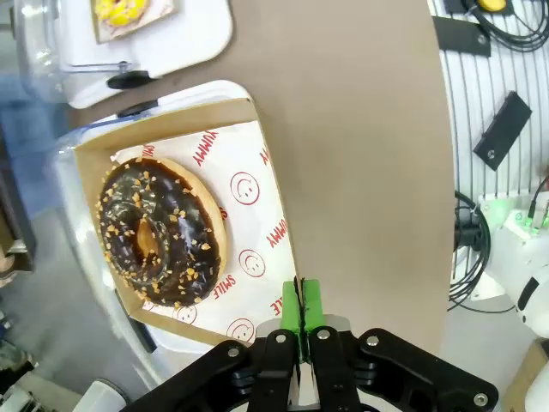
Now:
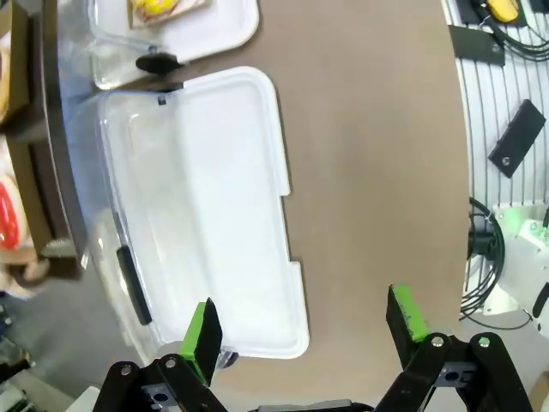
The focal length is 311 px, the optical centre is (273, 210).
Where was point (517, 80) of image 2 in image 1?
[503, 71]
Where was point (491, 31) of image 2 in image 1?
[477, 21]
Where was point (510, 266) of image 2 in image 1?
[496, 255]
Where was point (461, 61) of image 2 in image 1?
[446, 53]
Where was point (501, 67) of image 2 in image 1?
[487, 58]
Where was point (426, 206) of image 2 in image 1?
[411, 210]
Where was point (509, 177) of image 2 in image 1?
[495, 169]
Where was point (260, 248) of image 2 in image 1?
hidden
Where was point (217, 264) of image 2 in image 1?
hidden
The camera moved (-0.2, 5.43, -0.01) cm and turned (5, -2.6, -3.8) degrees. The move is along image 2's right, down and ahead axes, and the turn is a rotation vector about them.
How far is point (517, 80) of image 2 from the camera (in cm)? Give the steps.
In image 1: (503, 71)
Lens distortion: too large to triangulate
Depth by eye ≈ 41.7 cm
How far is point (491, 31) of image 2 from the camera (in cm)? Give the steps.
In image 1: (477, 21)
Lens distortion: too large to triangulate
Depth by eye ≈ 39.5 cm
